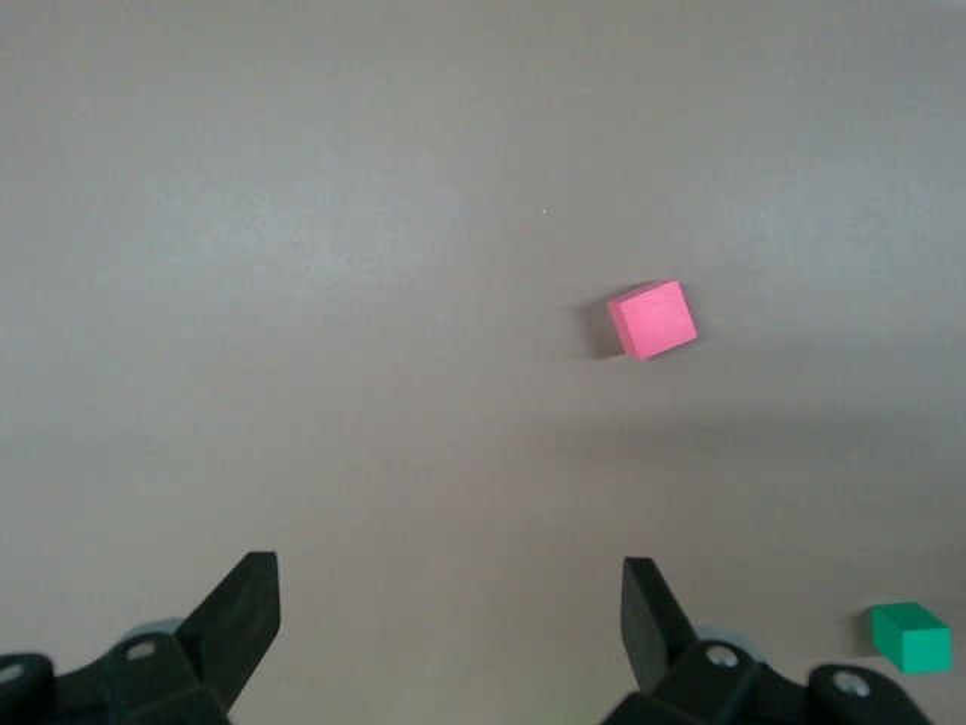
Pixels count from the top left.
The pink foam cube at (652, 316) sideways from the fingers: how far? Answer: right: 166 millimeters
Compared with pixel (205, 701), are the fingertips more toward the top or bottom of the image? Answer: top
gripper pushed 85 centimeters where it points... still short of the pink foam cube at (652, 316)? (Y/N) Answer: N
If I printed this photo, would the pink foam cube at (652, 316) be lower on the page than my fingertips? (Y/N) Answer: N
